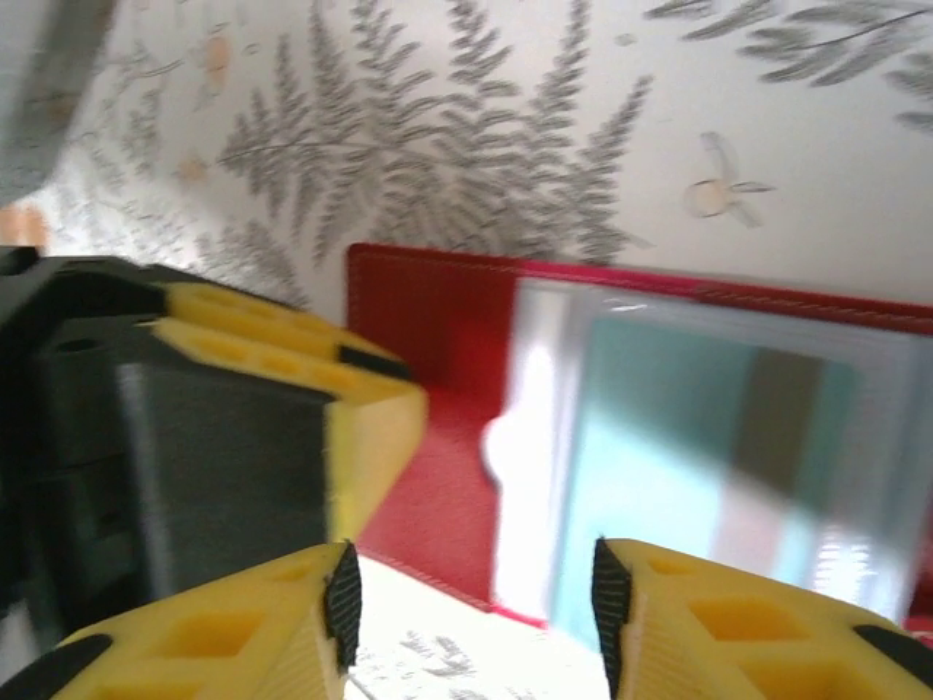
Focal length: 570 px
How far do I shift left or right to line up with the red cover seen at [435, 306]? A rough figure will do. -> left 11 mm
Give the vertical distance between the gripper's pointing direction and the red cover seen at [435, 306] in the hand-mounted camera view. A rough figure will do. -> up 13 mm
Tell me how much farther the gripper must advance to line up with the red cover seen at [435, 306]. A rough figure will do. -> 85 mm
